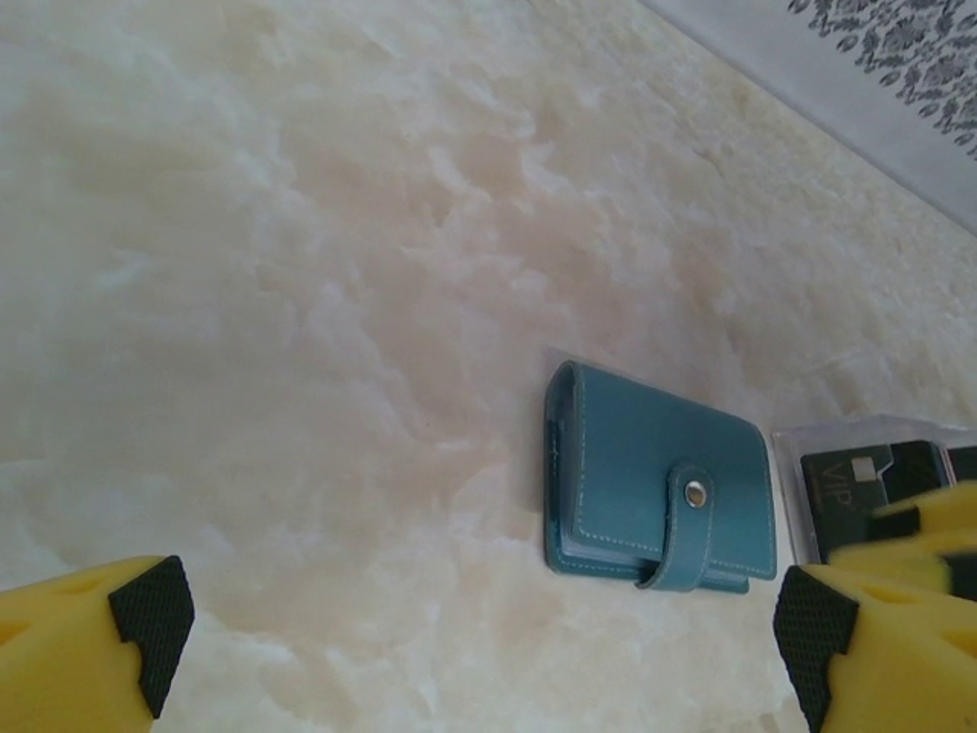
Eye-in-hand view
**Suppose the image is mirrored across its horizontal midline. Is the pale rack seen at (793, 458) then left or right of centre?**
right

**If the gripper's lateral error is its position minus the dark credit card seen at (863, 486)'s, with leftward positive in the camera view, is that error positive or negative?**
positive

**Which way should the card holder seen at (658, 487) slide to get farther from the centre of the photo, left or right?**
right

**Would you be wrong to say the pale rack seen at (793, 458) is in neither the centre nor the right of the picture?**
yes

